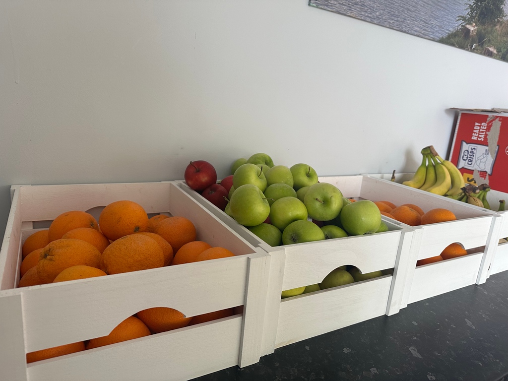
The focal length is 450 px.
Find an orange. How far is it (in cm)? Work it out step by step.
Location: (122, 333)
Edges: (86, 346), (146, 324)
Apparent size = sqrt((146 - 86)^2 + (346 - 324)^2) = 64 px
Real size: about 7.6 cm
Distance = focal length * real size / apparent size = 450 * 7.6 / 64 = 53.4 cm
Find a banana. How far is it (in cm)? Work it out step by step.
Location: (453, 175)
Edges: (436, 152), (460, 192)
Apparent size = sqrt((460 - 436)^2 + (192 - 152)^2) = 47 px
Real size: about 12.4 cm
Distance = focal length * real size / apparent size = 450 * 12.4 / 47 = 118.7 cm
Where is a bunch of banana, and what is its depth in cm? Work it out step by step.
Location: (436, 175)
Edges: (418, 166), (462, 187)
Apparent size = sqrt((462 - 418)^2 + (187 - 166)^2) = 49 px
Real size: about 12.8 cm
Distance = focal length * real size / apparent size = 450 * 12.8 / 49 = 117.6 cm
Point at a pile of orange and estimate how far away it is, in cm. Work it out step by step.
Location: (115, 256)
Edges: (21, 264), (232, 255)
Apparent size = sqrt((232 - 21)^2 + (264 - 255)^2) = 211 px
Real size: about 28.3 cm
Distance = focal length * real size / apparent size = 450 * 28.3 / 211 = 60.4 cm
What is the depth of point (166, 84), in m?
0.85
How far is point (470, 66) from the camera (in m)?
1.35
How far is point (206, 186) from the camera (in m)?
0.84
